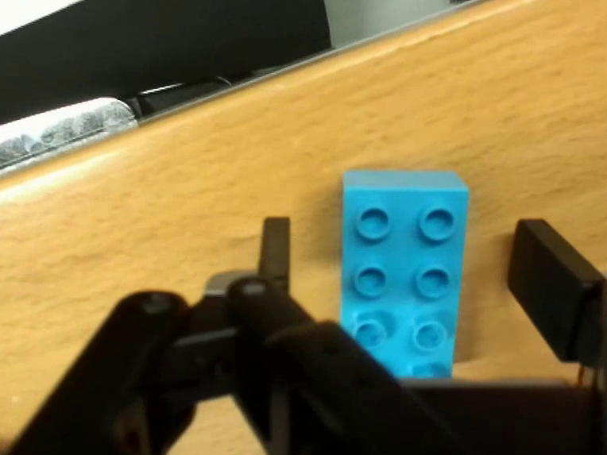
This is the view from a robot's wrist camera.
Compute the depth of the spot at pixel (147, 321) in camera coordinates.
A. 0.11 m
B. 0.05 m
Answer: A.
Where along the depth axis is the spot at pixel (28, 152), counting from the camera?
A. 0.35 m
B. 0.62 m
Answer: A.
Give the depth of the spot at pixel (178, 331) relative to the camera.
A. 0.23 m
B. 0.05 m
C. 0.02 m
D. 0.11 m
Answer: D.
